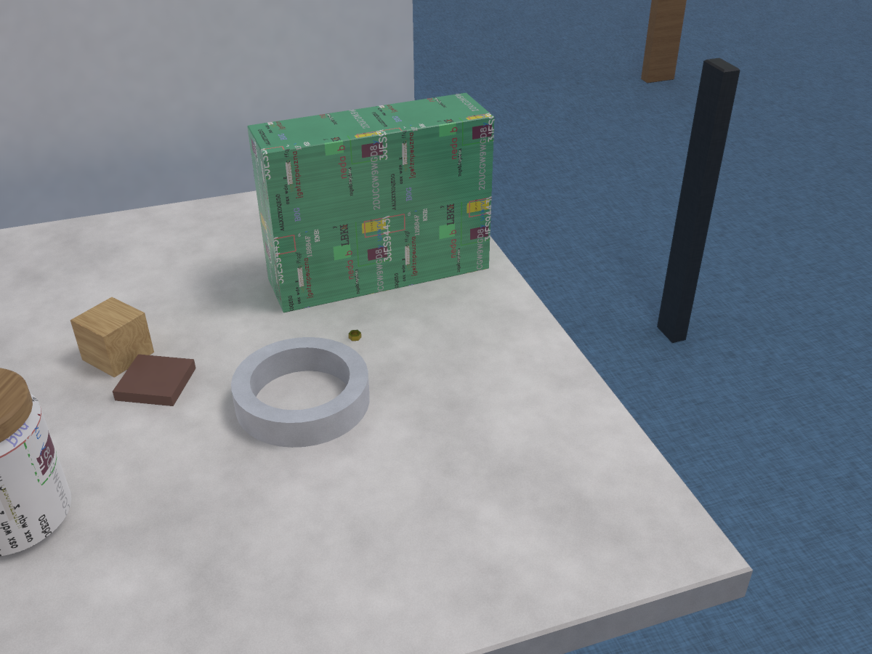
For the log: distance between the tile at (154, 380) and the surface at (194, 368)? Roughly is fine.
roughly 4 cm

Distance from camera: which is greater, the block at (112, 336) or the surface at (410, 96)?
the surface at (410, 96)

What's the camera depth reading for the surface at (829, 240)? Roughly is fine.
roughly 271 cm

The tile at (154, 380) — depth? Roughly is fine.
roughly 69 cm

The box at (373, 198) vs the surface at (668, 557), which is nearer the lens?
the surface at (668, 557)

Estimate the real-world distance between the block at (112, 336) and the box at (373, 198). Roughly is fine.
roughly 24 cm

